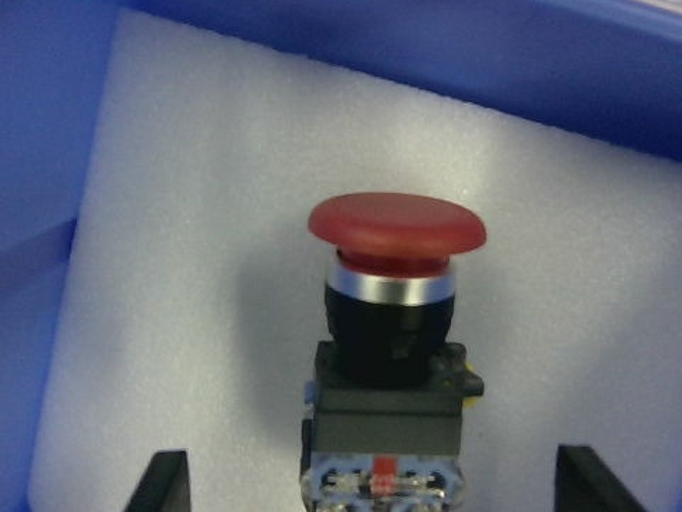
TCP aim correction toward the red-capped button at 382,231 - Right by 0.1 inches, up by 2.3 inches.
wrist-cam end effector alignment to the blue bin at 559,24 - Right by 1.3 inches, up by 3.9 inches.
